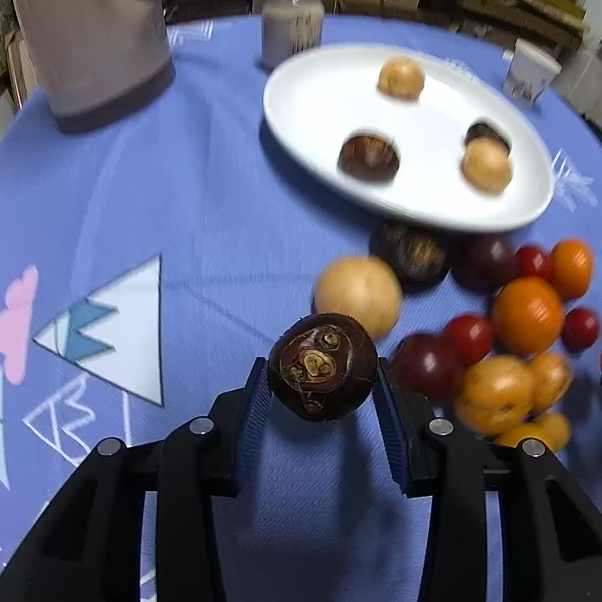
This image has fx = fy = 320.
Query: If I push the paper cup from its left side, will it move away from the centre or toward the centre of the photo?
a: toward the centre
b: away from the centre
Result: b
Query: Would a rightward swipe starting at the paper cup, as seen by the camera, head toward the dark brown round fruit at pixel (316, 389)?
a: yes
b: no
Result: b
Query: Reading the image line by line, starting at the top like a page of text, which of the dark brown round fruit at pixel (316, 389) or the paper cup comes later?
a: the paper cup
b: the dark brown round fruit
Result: b
